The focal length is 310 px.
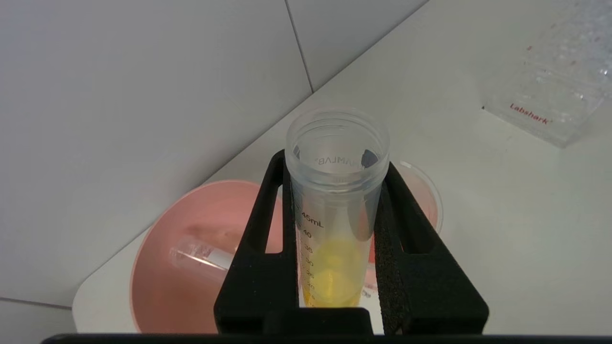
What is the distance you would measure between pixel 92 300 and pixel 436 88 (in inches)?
18.36

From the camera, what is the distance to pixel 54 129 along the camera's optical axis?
24.3 cm

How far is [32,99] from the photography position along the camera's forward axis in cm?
22.3

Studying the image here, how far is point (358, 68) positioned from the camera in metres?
0.419

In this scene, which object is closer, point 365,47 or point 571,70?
point 571,70

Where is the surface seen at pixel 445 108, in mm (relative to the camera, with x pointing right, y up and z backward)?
(166, 72, -358)

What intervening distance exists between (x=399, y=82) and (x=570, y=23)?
210 mm

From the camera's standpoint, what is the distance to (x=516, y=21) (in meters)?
0.394

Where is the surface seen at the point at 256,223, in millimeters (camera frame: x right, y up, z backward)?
(-14, -16, -90)

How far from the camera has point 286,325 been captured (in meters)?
0.060

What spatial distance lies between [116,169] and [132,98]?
0.075 metres

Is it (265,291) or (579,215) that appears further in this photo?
(579,215)

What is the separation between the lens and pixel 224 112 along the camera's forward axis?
1.136ft

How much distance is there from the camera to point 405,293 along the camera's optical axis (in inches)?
2.65

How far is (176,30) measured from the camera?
261 millimetres

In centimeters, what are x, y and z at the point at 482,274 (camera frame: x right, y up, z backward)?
(15.7, -9.1, -26.7)

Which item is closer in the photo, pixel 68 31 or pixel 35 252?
pixel 68 31

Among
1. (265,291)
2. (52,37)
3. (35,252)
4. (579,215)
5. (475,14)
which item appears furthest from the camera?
(475,14)

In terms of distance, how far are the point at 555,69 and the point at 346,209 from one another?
0.386 meters

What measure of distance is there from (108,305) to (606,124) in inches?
21.58

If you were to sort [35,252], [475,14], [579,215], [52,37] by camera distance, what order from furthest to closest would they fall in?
1. [475,14]
2. [35,252]
3. [579,215]
4. [52,37]

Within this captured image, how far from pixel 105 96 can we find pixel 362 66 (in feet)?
1.006

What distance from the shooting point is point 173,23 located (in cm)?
25.6
